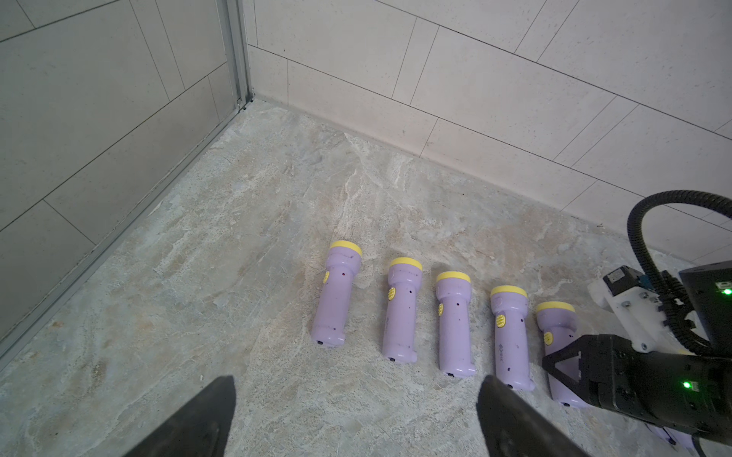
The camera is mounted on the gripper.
Centering the tool tip on the held flashlight at pixel column 557, row 328 calls for a sideways translation of 27.4 cm right.
The along-axis distance from the fingertips to the held flashlight at pixel column 557, row 328 works out to 19.7 cm.
